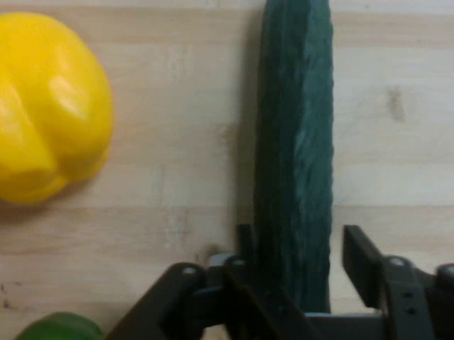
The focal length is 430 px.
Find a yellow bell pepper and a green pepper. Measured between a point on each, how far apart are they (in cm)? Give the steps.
Yellow bell pepper: pixel (47, 107), depth ≈ 16.7 cm
Green pepper: pixel (57, 327), depth ≈ 17.1 cm
Difference across the image ≈ 8.7 cm
Depth difference = 17.1 - 16.7 = 0.4 cm
Distance = sqrt(difference across the image^2 + depth difference^2) = sqrt(8.7^2 + 0.4^2) = 8.7 cm
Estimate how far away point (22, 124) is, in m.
0.165
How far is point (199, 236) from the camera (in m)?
0.222
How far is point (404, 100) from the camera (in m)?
0.247
